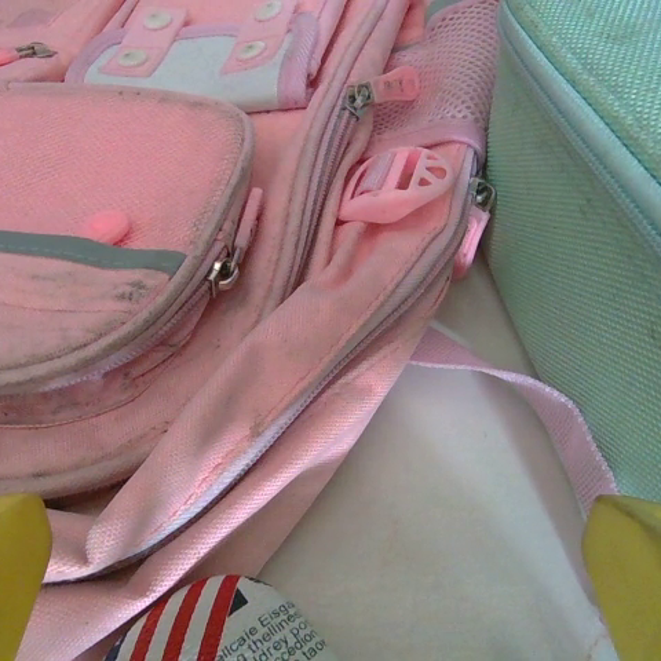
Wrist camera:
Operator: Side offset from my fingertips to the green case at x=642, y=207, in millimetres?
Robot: right 67 millimetres
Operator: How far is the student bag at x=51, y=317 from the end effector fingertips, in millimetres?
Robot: 99 millimetres
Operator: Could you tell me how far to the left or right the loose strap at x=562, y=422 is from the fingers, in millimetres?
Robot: right 73 millimetres
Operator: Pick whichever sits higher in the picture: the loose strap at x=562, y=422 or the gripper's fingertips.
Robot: the loose strap at x=562, y=422
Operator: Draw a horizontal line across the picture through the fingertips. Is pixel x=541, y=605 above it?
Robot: nope
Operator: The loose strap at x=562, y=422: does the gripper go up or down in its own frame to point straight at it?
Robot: down
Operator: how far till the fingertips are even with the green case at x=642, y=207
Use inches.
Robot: 1.6 inches
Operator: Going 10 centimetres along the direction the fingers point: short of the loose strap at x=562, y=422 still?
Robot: nope
